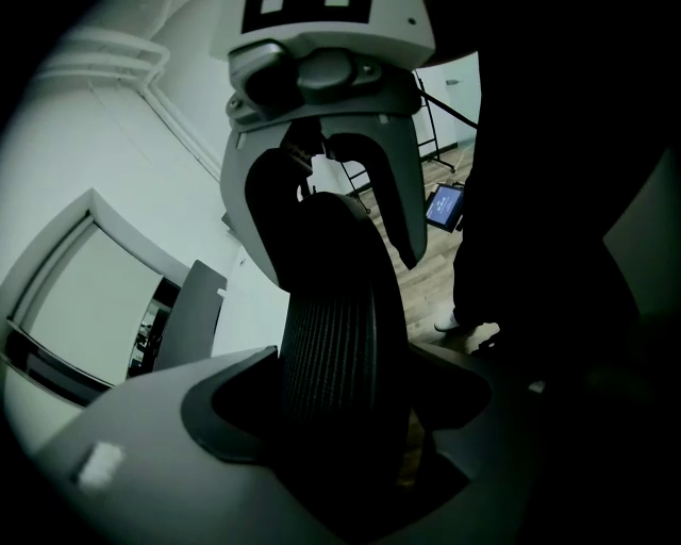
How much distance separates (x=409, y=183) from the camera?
0.276 ft

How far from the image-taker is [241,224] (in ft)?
0.32

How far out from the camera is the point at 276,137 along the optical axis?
0.08m

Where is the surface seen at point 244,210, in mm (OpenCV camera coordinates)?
(-65, -41, 95)

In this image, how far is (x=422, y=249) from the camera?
0.328 ft

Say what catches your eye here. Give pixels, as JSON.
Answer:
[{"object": "small lit screen", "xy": [445, 205]}, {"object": "office chair", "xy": [335, 350]}]

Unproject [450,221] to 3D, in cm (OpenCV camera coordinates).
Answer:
(32.8, -14.8, 41.7)

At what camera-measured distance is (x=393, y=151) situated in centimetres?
7.7

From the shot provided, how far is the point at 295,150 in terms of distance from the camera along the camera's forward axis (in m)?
0.10

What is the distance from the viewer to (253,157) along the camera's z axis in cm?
7.9

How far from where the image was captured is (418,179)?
83 mm
